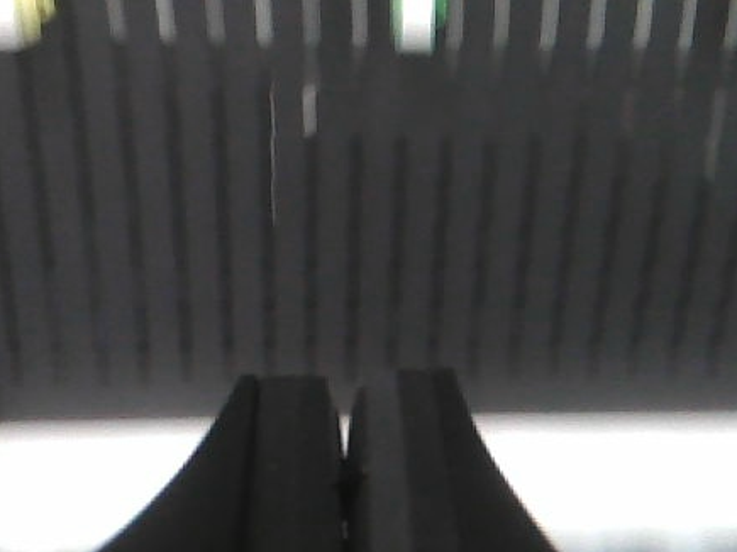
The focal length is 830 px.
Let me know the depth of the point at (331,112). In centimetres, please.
Around 29.8cm.
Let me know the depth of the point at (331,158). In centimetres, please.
Around 30.5cm.
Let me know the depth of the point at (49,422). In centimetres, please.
Around 34.0cm.
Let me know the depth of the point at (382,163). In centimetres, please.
Around 30.8cm.
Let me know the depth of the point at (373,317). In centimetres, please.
Around 33.4cm.
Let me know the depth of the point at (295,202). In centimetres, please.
Around 31.1cm.
